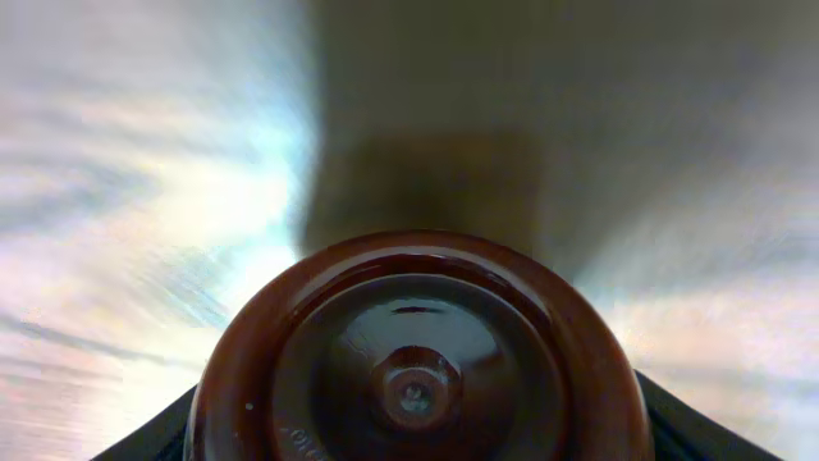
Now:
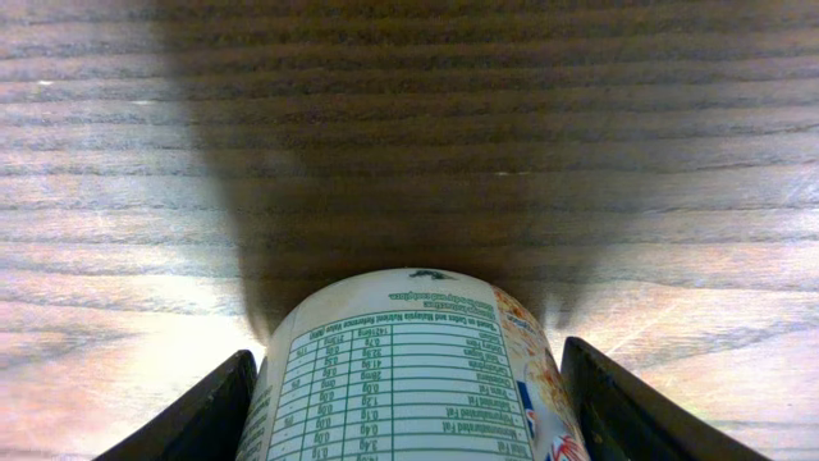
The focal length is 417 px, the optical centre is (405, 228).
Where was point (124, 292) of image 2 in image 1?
[162, 127]
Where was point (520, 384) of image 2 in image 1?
moved
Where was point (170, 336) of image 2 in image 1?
[197, 189]
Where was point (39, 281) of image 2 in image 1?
[88, 106]
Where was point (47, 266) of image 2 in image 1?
[98, 89]
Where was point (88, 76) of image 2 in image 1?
out of view
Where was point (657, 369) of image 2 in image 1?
[700, 290]
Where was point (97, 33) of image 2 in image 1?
out of view
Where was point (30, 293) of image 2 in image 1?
[78, 123]
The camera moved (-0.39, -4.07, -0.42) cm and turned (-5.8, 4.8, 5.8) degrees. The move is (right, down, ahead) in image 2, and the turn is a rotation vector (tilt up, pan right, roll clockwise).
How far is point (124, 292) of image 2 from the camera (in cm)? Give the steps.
In image 1: (162, 127)
Lens distortion: small
With the camera's turn undone = (162, 127) rotated by (5.8, -4.8, -5.8) degrees = (93, 103)
Shift in y = 103 − 292 = -189 px
Pixels from centre = 103 − 228 = -125 px
Depth = (focal length × move down − pixels from centre × move ahead) / shift = (417 × (-4.07) − (-125) × (-0.42)) / (-189) = (-1697.19 − 52.5) / (-189) = -1749.69 / (-189) = 9.3 cm
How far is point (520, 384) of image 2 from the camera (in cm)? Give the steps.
In image 1: it moved, so can't triangulate
Estimated depth ≈ 6.6 cm
